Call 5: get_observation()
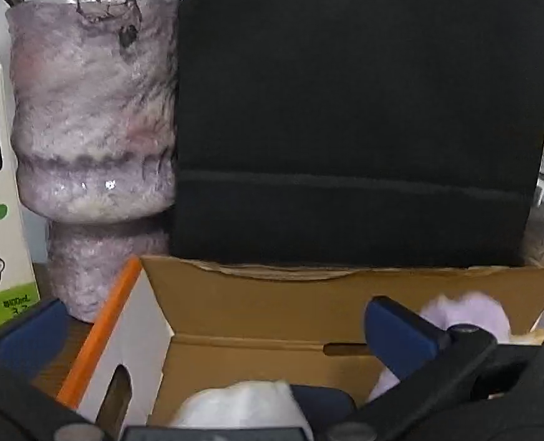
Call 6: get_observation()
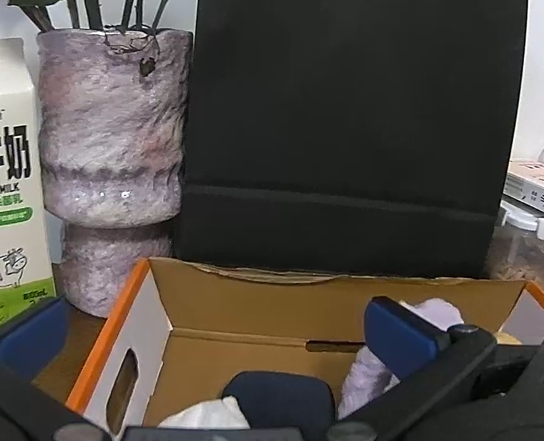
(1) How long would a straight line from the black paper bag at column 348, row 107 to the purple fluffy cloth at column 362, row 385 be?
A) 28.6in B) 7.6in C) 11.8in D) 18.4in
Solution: B) 7.6in
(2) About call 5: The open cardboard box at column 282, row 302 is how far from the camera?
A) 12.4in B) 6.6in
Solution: A) 12.4in
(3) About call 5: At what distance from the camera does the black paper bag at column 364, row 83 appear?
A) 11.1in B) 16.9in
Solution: A) 11.1in
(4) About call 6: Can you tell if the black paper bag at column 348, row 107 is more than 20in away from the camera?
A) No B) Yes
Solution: A) No
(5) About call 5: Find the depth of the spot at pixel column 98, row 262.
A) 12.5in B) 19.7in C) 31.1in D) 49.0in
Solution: A) 12.5in
